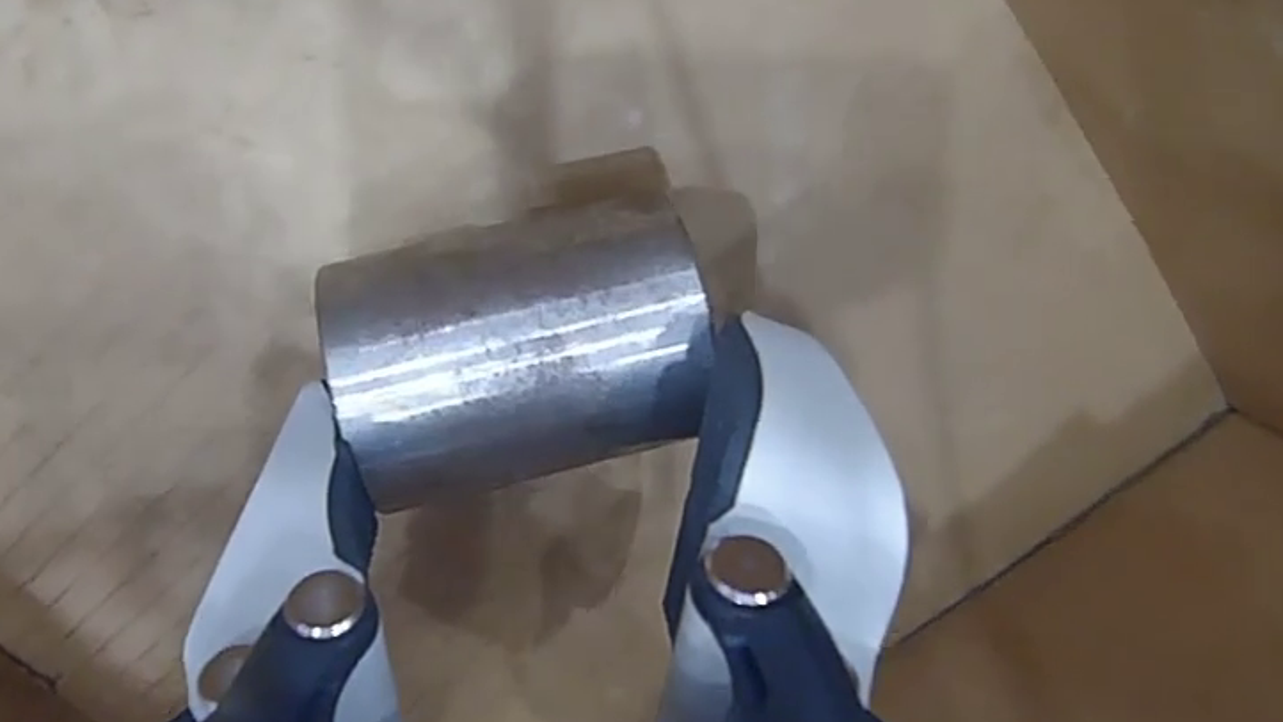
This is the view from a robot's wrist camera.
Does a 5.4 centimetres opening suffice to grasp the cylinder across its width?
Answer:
yes
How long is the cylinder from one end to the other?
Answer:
5.0 centimetres, roughly.
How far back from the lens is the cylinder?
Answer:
11.1 centimetres or so.
